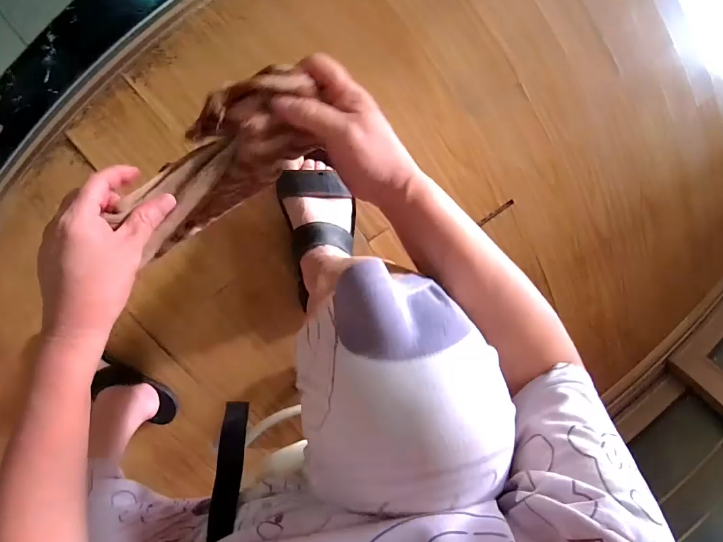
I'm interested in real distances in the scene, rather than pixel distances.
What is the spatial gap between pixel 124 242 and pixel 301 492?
279mm

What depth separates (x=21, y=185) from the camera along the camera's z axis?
514mm

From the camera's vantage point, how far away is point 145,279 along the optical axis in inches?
24.53

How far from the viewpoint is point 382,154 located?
0.278 m

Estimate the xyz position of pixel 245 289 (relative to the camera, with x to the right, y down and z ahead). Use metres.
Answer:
(-0.187, 0.029, 0.654)

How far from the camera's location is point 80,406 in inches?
8.52

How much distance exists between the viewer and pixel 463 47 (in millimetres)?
614

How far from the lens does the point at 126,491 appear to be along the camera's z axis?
40.7 cm

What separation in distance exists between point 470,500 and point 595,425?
110 millimetres

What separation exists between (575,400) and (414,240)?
17.0cm

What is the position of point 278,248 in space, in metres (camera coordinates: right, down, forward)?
(-0.132, -0.036, 0.655)

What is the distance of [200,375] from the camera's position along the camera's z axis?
2.224 feet

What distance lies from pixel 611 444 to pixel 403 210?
222 mm

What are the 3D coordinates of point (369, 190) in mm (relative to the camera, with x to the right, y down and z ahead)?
(6, -59, 299)

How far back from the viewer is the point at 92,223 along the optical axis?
0.728ft

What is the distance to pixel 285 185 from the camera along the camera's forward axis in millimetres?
580
